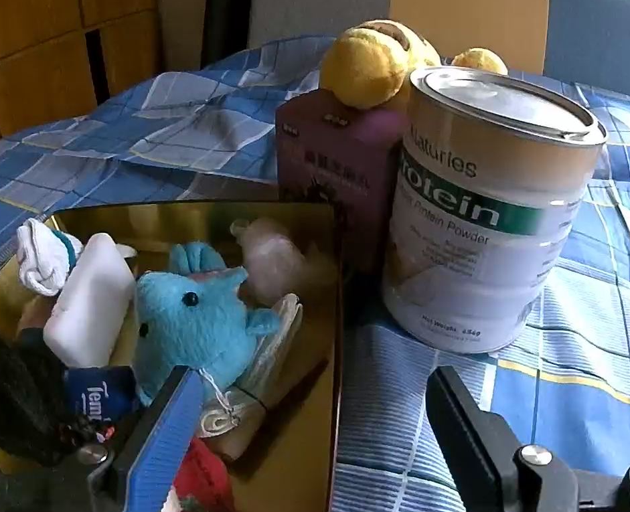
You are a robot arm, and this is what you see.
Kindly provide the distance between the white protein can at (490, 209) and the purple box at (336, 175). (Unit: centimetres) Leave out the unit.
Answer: 12.8
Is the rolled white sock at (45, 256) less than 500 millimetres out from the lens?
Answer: yes
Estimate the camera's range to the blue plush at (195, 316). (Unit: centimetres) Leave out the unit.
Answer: 19.7
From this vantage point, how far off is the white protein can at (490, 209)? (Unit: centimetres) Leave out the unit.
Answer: 20.1
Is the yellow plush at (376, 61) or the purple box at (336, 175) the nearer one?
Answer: yellow plush
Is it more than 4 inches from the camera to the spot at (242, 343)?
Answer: yes
